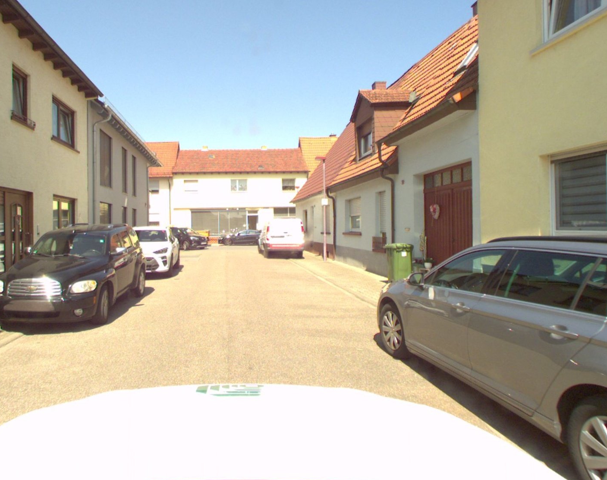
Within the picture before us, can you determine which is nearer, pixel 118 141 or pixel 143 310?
pixel 143 310

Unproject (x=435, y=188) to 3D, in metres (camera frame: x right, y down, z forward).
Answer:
(3.04, -1.24, 10.93)

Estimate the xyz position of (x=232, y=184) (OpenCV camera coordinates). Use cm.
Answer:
(-689, -511, 3821)

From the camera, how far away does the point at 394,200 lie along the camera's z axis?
41.5ft

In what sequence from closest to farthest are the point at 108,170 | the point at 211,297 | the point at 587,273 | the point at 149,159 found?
1. the point at 587,273
2. the point at 211,297
3. the point at 108,170
4. the point at 149,159

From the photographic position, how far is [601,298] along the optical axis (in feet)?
9.15

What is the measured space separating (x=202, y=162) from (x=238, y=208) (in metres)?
5.86

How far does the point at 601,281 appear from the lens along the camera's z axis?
9.37 feet

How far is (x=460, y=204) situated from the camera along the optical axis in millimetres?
9952

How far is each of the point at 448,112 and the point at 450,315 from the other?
20.0ft

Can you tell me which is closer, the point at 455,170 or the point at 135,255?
the point at 135,255

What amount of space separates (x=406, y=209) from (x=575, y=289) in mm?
9107

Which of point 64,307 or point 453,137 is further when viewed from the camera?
point 453,137

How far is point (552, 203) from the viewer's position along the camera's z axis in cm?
725

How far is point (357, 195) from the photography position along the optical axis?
15873mm

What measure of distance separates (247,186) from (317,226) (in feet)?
56.5

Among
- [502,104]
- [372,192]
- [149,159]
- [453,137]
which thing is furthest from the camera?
[149,159]

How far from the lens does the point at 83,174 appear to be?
43.4 ft

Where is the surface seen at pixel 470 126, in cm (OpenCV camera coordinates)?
(314, -221, 890)

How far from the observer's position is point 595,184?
6.57 metres

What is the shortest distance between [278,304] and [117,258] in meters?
3.16

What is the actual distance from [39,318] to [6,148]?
5105mm

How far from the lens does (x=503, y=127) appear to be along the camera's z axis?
7984mm
